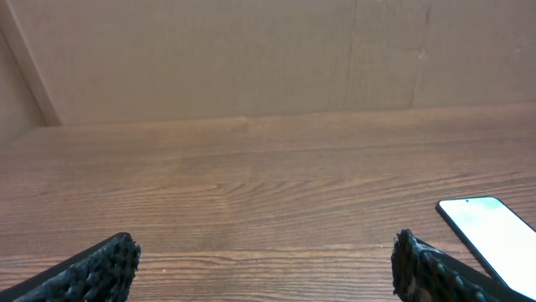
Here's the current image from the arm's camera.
How far are the pincers' tips from the phone?
A. 31.4 centimetres B. 52.1 centimetres
A
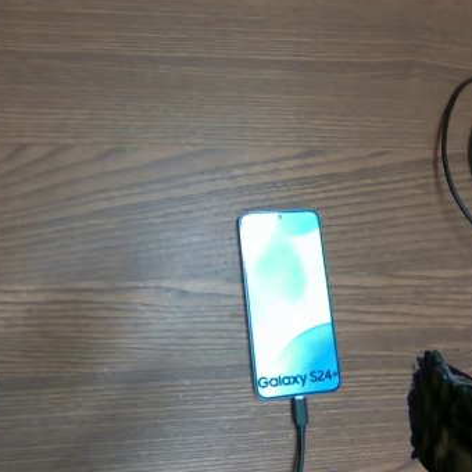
How far are the pincers' tips from the phone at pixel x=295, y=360?
A. 13.6 centimetres B. 20.4 centimetres C. 45.9 centimetres D. 30.6 centimetres
D
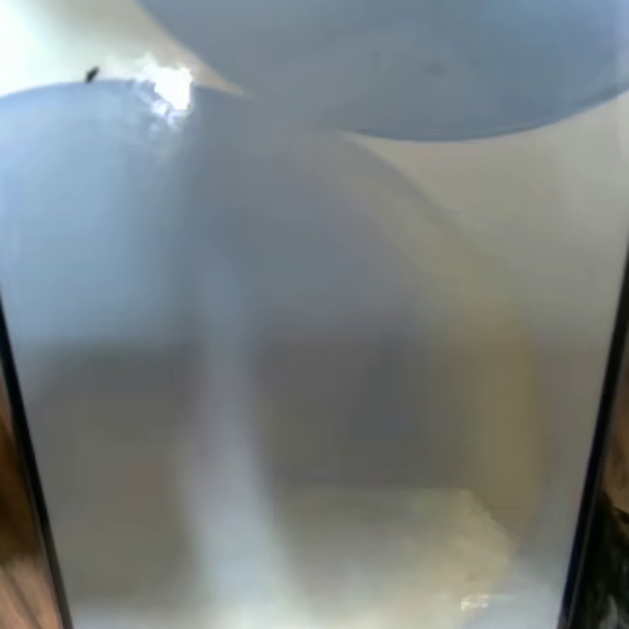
How far are the pincers' tips from the phone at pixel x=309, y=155?
A. 9.4 centimetres B. 5.6 centimetres
B
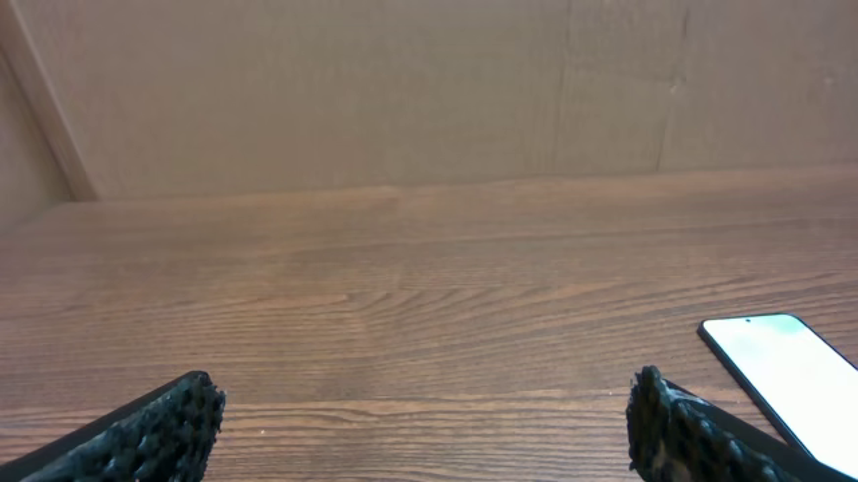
How far are the pincers' tips from the phone?
A. 31.4 centimetres B. 44.0 centimetres C. 16.0 centimetres D. 22.4 centimetres
A
